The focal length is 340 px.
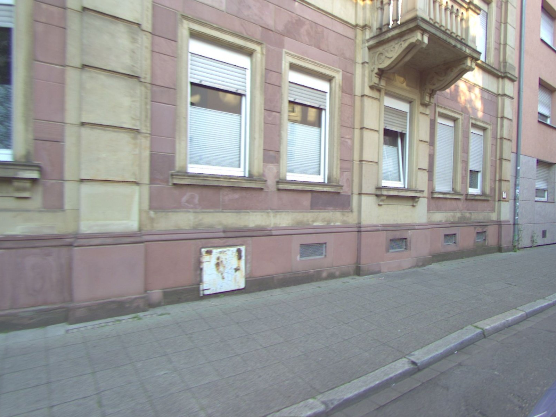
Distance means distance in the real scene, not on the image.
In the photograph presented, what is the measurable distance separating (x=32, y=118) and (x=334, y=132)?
4.42 meters

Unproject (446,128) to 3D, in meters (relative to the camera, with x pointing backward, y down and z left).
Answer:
(-8.62, -1.96, -4.30)

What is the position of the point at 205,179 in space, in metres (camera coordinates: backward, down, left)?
(-4.81, -0.38, 0.99)

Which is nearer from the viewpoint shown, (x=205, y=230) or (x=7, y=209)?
(x=7, y=209)

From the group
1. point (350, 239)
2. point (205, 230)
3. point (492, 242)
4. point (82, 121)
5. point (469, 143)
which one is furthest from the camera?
point (492, 242)

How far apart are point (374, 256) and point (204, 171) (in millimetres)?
3607

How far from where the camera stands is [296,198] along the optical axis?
5.76 meters

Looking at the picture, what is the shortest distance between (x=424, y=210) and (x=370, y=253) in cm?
201

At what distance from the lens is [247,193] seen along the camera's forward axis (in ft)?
17.2

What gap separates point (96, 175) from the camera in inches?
156

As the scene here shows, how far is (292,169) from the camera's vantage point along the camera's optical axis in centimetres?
607

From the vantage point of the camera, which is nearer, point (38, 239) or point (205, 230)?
point (38, 239)

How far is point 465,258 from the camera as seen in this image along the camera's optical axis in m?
8.40

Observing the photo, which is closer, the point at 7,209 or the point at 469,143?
the point at 7,209

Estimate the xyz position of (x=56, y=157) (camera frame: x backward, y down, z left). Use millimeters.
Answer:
(-3897, -536, 2423)

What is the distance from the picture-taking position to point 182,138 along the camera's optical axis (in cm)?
464

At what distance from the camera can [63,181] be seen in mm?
3924

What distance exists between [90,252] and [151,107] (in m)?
1.83

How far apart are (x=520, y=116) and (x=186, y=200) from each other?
35.8 feet

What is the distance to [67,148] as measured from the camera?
3916 millimetres

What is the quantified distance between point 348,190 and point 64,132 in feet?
14.8

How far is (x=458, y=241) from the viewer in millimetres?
8606

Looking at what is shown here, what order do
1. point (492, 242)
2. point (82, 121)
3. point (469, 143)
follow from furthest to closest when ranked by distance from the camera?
point (492, 242) → point (469, 143) → point (82, 121)
